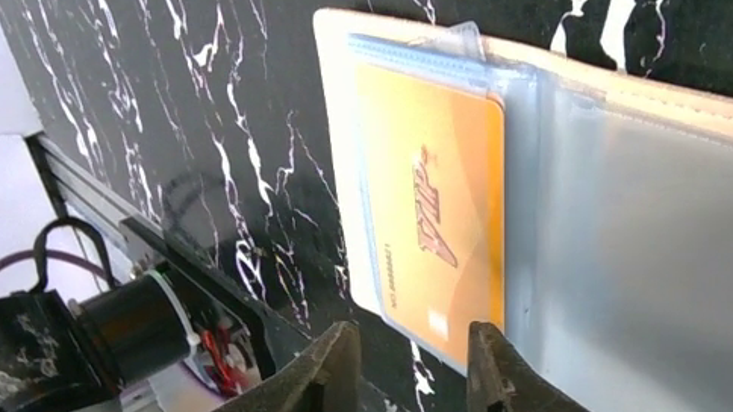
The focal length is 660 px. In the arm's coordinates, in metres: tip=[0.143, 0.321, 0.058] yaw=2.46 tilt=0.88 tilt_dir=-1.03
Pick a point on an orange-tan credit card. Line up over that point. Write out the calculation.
Orange-tan credit card: pixel (430, 124)
Going straight down, the gripper lands at: (508, 280)
Error right in the picture ≈ -0.028 m
Error up in the picture ≈ 0.034 m
Picture right, in the arm's axes = (cos(yaw), sin(yaw)) = (cos(2.46), sin(2.46)) = (-0.777, 0.630)
Picture up, in the arm's axes = (-sin(yaw), cos(yaw)) = (-0.630, -0.777)
Move = error right · picture right + error up · picture up = -0.028 · (-0.777, 0.630) + 0.034 · (-0.630, -0.777) = (0.000, -0.044) m
Target = tip + move = (0.143, 0.321) + (0.000, -0.044) = (0.143, 0.277) m
Length of the move = √(0.000² + (-0.044)²) = 0.044 m
Lined up already (within 0.02 m)? 0.044 ≥ 0.02, so no
